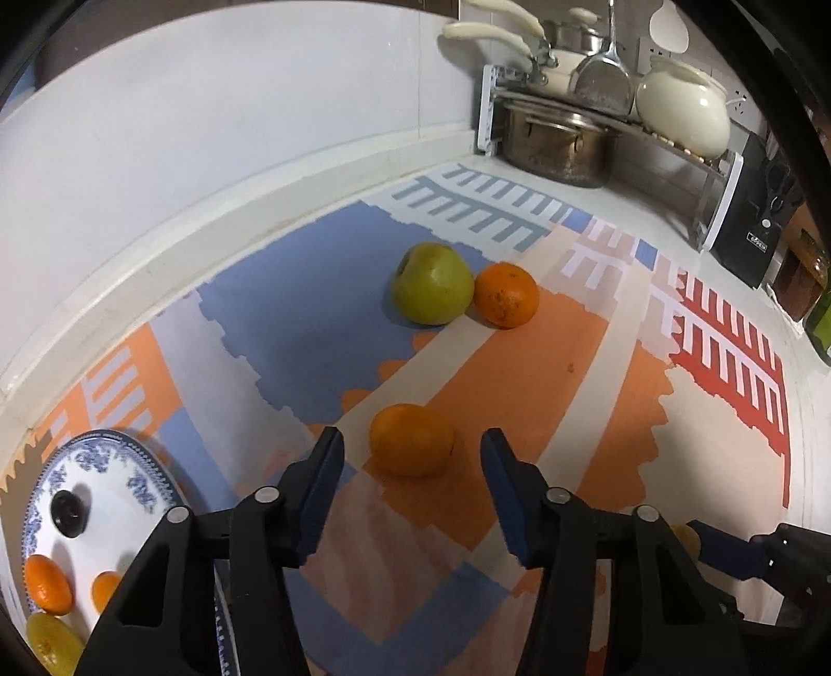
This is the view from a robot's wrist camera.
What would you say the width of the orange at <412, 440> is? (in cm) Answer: 3.6
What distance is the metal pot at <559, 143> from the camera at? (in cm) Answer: 34.2
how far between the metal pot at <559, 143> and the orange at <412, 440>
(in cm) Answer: 44.6
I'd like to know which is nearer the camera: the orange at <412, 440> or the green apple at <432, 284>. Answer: orange
